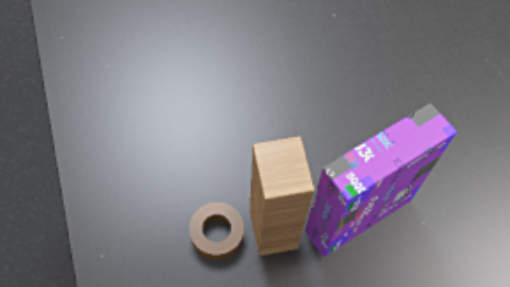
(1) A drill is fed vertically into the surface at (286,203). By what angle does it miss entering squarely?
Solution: 89 deg
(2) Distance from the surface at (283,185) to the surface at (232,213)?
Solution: 16.0 cm
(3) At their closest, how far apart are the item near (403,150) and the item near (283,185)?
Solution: 1.2 cm
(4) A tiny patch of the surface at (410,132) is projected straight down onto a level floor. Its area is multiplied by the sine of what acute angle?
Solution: 90 deg
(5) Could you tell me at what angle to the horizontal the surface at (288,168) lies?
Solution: 0 deg
